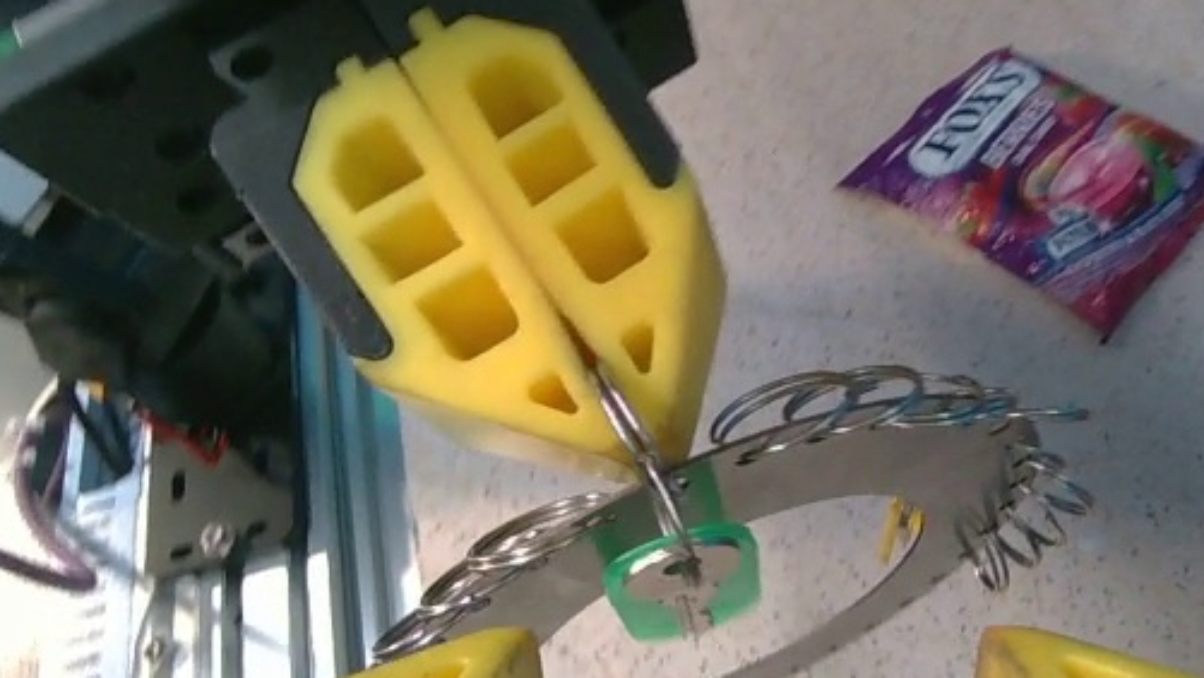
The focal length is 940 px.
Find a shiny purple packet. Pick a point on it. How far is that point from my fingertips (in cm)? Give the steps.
Where the fingertips would meet: at (757, 676), depth ≈ 9.3 cm
Shiny purple packet: at (1041, 186), depth ≈ 47.4 cm
Forward = object depth − fingertip depth = 47.4 − 9.3 = 38.1 cm
Right of the fingertips ≈ 14.9 cm
Down from the fingertips ≈ -10.6 cm
Straight-line distance = √(forward² + right² + down²) = √(38.1² + 14.9² + (-10.6)²) = 42.3 cm
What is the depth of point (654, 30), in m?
0.179
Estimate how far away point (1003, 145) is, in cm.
48.9
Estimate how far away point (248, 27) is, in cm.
13.0
